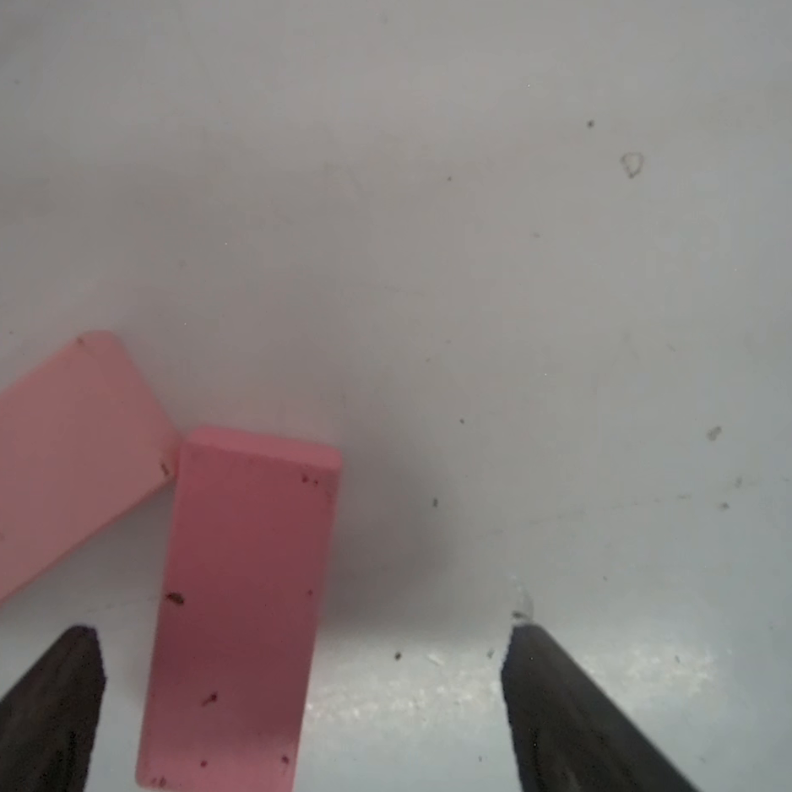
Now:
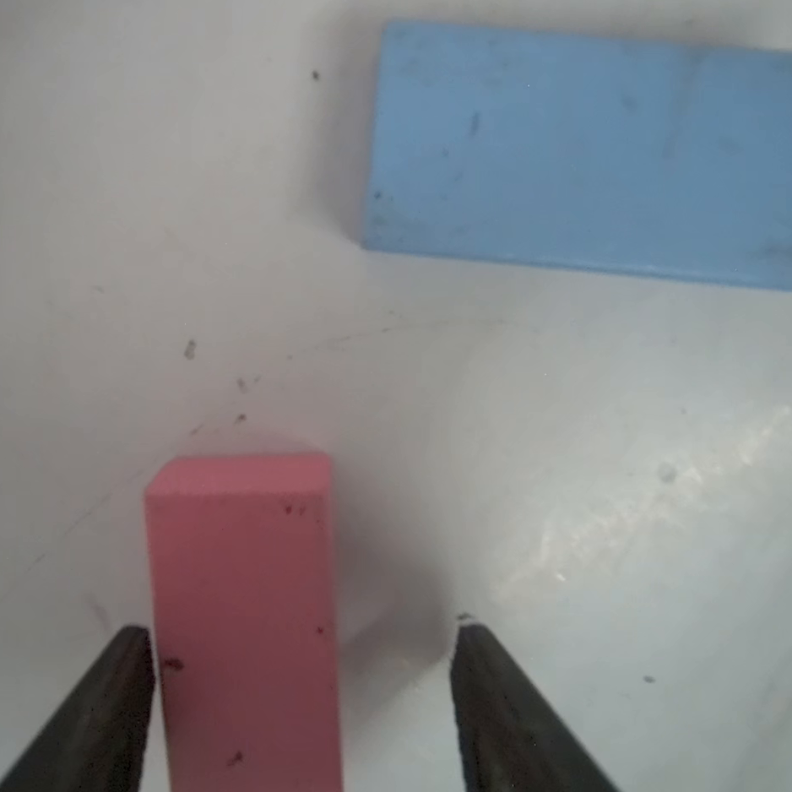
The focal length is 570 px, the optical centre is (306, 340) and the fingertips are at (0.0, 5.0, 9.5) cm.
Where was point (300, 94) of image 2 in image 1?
out of view
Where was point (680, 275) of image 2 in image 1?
out of view
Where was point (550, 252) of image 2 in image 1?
out of view
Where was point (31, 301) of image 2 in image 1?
[609, 330]
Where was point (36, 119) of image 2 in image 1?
[693, 200]
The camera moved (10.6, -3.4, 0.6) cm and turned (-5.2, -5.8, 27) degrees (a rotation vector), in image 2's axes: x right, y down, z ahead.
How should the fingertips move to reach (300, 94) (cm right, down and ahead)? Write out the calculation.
Same point in image 1: out of view, so can't triangulate
Depth ≈ 8.7 cm
Right of the camera ≈ -0.1 cm
Down from the camera ≈ -3.5 cm
From the fingertips = (right, down, depth) - fingertips = (-0.1, -3.5, 8.7) - (0.0, 5.0, 9.5) = (-0.1, -8.5, -0.8) cm
Would closing now pinch that exact spot? no
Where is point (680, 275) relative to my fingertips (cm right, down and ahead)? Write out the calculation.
Same point in image 1: out of view, so can't triangulate
Depth ≈ 7.6 cm
Right of the camera = (x - centre x) * depth / focal length = (680 - 306) * 7.6 / 570 = 5.0 cm
Down from the camera = (y - centre y) * depth / focal length = (275 - 340) * 7.6 / 570 = -0.9 cm
From the fingertips = (right, down, depth) - fingertips = (5.0, -0.9, 7.6) - (0.0, 5.0, 9.5) = (5.0, -5.9, -1.9) cm
Would closing now pinch that exact spot? no
